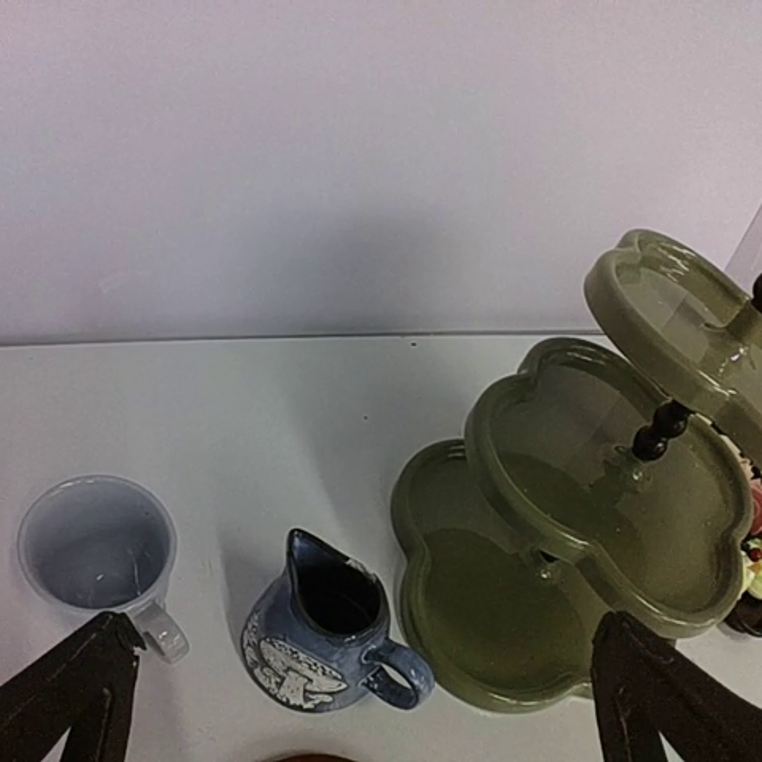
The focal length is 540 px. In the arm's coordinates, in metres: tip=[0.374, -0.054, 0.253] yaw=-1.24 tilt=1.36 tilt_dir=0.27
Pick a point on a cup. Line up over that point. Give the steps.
Cup: pixel (99, 545)
Where the gripper would land: below the image
Error right in the image ≈ -0.118 m
Error up in the image ≈ 0.122 m
Image right, in the arm's axes = (cos(yaw), sin(yaw)) = (cos(-1.24), sin(-1.24)) = (0.325, -0.946)
Image up, in the arm's axes = (-sin(yaw), cos(yaw)) = (0.946, 0.325)
Move = error right × image right + error up × image up = -0.118 × (0.325, -0.946) + 0.122 × (0.946, 0.325) = (0.077, 0.151) m
Target = tip + move = (0.374, -0.054) + (0.077, 0.151) = (0.451, 0.097) m
Distance to move = √(0.077² + 0.151²) = 0.169 m
Lined up before moving (within 0.02 m)? 0.169 ≥ 0.02, so no
